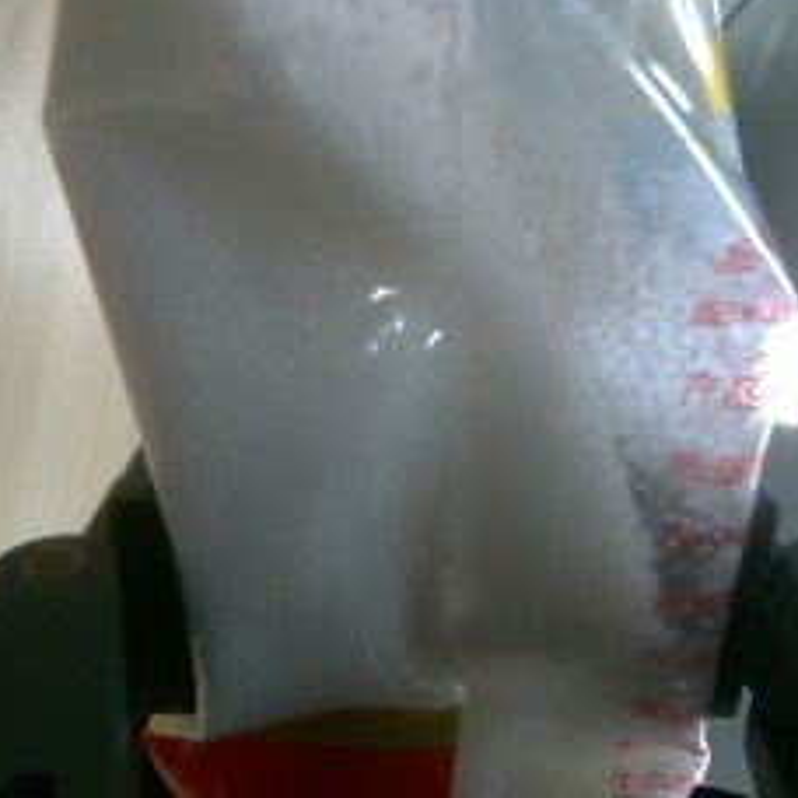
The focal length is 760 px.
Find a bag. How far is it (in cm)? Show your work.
Pixel: (418, 393)
Opposite edges: (124, 378), (789, 378)
Size in pixels = 789 − 124 = 665 px
Physical size ≈ 6.2 cm
Depth = focal length × physical size ÷ size in pixels = 760 × 6.2 ÷ 665 = 7.1 cm
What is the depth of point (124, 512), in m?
0.082
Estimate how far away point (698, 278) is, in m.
0.068
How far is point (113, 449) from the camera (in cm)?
35.1
